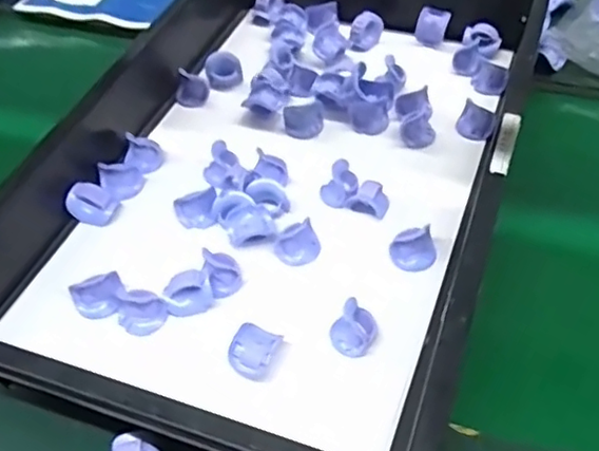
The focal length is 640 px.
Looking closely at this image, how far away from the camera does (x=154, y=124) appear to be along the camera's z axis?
0.657 meters

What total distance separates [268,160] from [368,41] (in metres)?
0.237

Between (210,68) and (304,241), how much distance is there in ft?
0.838

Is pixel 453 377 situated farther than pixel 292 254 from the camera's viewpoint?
No

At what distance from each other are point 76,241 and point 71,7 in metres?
0.416

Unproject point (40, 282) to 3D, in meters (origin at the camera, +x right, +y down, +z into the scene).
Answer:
(-0.213, 0.047, 0.537)

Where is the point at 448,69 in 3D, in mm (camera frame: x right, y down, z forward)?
(160, -167, 687)

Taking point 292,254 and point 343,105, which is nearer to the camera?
point 292,254

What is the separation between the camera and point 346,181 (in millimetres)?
562

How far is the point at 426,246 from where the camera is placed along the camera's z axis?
0.510 m

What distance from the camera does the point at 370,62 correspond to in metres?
0.723

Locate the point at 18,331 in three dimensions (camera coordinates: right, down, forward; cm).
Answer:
(-22.3, 8.4, 51.8)

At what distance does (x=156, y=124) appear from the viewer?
65.7 centimetres

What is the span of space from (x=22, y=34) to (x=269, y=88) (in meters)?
0.443

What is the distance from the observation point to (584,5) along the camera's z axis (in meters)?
0.750

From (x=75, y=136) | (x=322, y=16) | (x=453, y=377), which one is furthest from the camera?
(x=322, y=16)

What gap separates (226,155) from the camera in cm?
59.3

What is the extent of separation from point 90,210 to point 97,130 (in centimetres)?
7.7

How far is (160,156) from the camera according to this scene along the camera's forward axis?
61.4 centimetres

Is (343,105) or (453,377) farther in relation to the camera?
(343,105)

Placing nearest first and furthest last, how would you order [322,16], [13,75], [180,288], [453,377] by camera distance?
1. [453,377]
2. [180,288]
3. [322,16]
4. [13,75]

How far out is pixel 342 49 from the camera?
691 millimetres

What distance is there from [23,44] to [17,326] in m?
0.537
